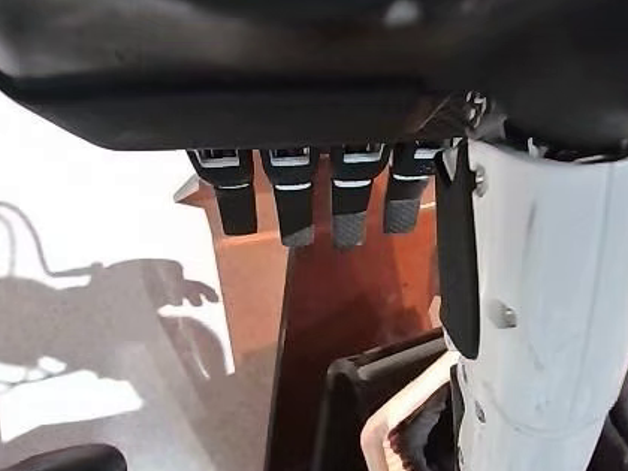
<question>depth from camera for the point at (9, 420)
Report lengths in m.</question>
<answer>roughly 0.440 meters</answer>
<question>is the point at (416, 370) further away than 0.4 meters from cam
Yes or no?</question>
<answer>no</answer>
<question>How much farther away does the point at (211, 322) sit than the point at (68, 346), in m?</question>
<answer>roughly 0.075 meters</answer>
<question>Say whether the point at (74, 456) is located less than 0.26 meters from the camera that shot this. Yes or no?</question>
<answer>no</answer>
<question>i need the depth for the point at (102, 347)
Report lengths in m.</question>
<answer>roughly 0.494 meters</answer>
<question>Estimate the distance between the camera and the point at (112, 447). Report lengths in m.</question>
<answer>roughly 0.470 meters</answer>
